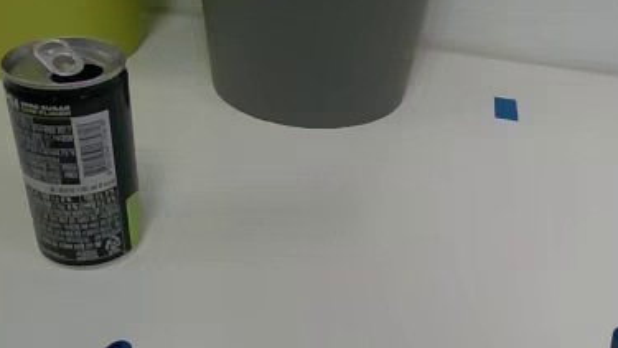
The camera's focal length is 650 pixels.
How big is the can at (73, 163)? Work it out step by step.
Physical size: about 11.0 cm
Edges: (60, 38), (85, 264)
Apparent size = sqrt((85 - 60)^2 + (264 - 38)^2) = 227 px
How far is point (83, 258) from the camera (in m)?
0.318
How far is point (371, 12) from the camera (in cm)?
42.7
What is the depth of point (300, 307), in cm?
31.9
